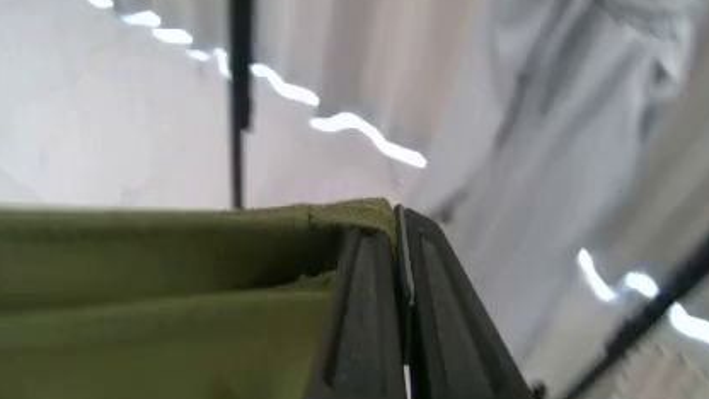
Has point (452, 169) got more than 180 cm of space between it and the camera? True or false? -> False
